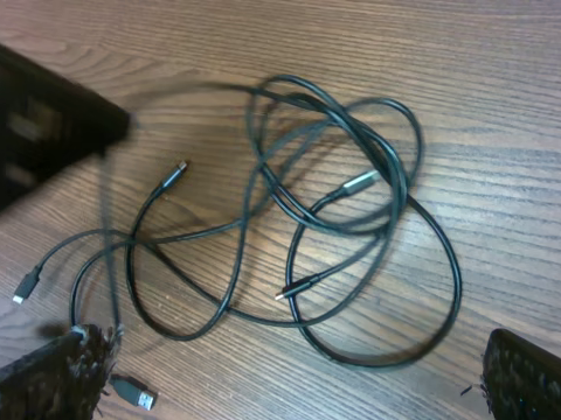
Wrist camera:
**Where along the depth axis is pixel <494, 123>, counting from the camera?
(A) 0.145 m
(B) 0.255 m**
(B)

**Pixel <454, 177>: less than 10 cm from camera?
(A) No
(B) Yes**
(A)

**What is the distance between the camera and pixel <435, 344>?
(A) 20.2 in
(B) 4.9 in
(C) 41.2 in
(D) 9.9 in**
(D)

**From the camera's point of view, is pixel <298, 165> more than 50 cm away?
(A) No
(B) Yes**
(A)

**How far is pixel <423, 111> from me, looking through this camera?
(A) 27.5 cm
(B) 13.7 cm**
(A)

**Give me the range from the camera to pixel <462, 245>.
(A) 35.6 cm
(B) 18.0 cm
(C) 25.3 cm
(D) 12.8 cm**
(C)

